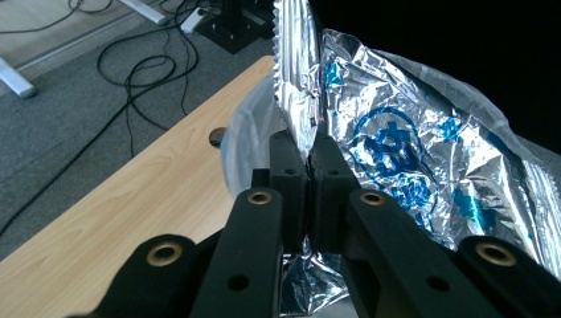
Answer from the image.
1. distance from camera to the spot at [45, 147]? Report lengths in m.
Its depth is about 1.19 m.
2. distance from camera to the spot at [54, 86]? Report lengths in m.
Its depth is about 1.36 m.
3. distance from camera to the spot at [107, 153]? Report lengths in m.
Its depth is about 1.21 m.
